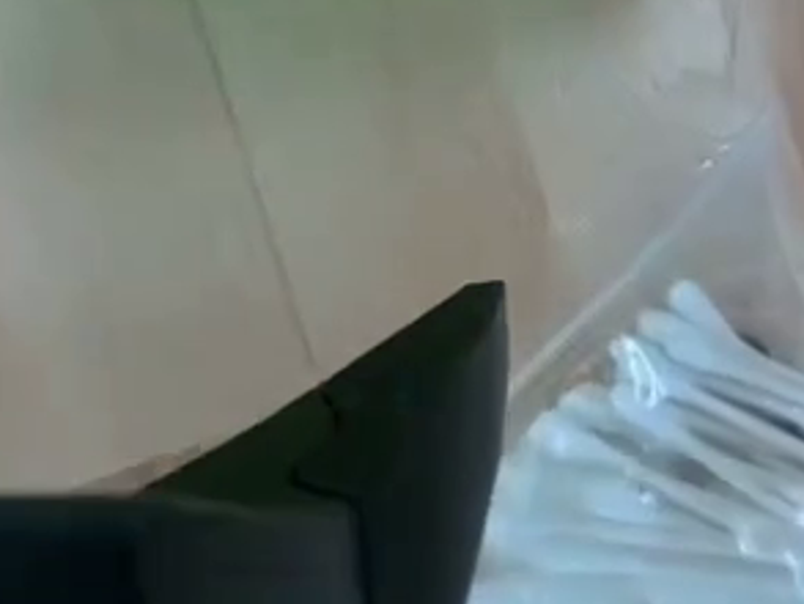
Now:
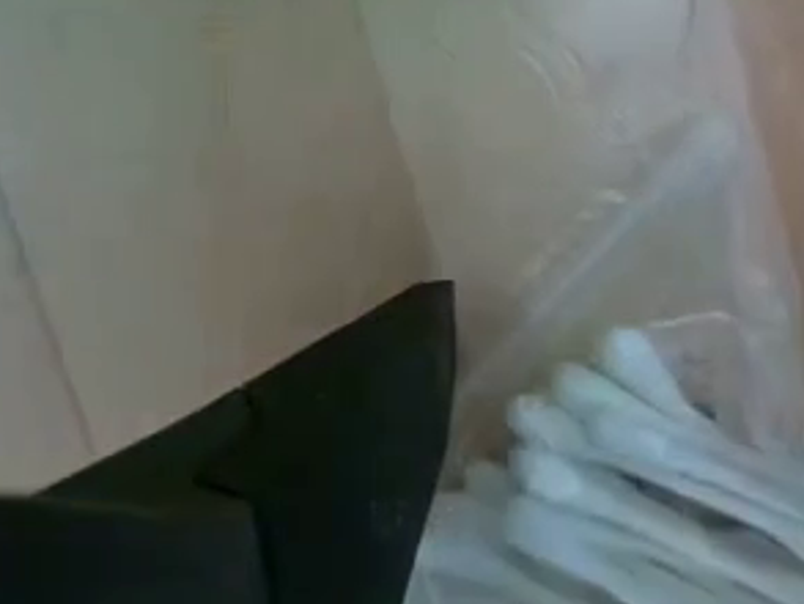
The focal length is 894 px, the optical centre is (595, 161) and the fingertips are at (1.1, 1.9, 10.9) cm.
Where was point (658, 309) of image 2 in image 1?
[723, 261]
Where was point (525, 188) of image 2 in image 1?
[618, 177]
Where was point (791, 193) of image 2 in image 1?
out of view
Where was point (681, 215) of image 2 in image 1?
[733, 194]
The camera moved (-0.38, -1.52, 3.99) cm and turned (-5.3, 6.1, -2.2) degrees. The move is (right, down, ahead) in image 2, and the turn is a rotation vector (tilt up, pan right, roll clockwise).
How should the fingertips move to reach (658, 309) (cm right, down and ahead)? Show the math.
Same point in image 1: (723, 261)
Lens distortion: small
Corrected for the turn = (723, 261) rotated by (5.3, -6.1, 2.2) degrees = (624, 180)
Disparity in y = 180 - 309 = -129 px
Pixels from centre = 180 - 161 = 19 px
Depth = (focal length * move down - pixels from centre * move ahead) / disparity = (894 * (-1.52) - 19 * 3.99) / (-129) = (-1358.88 - 75.81) / (-129) = -1434.69 / (-129) = 11.1 cm
Right of the camera = (x - centre x) * depth / focal length = (658 - 595) * 11.1 / 894 = 0.8 cm
Down from the camera = (y - centre y) * depth / focal length = (309 - 161) * 11.1 / 894 = 1.8 cm
From the fingertips = (right, down, depth) - fingertips = (0.8, 1.8, 11.1) - (1.1, 1.9, 10.9) = (-0.3, -0.1, 0.2) cm
Between the fingers? yes
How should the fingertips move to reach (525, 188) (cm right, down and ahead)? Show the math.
Same point in image 1: (618, 177)
Lens distortion: small
Corrected for the turn = (618, 177) rotated by (5.3, -6.1, 2.2) degrees = (524, 93)
Disparity in y = 93 - 188 = -95 px
Pixels from centre = 93 - 161 = -68 px
Depth = (focal length * move down - pixels from centre * move ahead) / disparity = (894 * (-1.52) - (-68) * 3.99) / (-95) = (-1358.88 - (-271.32)) / (-95) = -1087.56 / (-95) = 11.4 cm
Right of the camera = (x - centre x) * depth / focal length = (525 - 595) * 11.4 / 894 = -0.9 cm
Down from the camera = (y - centre y) * depth / focal length = (188 - 161) * 11.4 / 894 = 0.3 cm
From the fingertips = (right, down, depth) - fingertips = (-0.9, 0.3, 11.4) - (1.1, 1.9, 10.9) = (-2.0, -1.6, 0.5) cm
Between the fingers? maybe
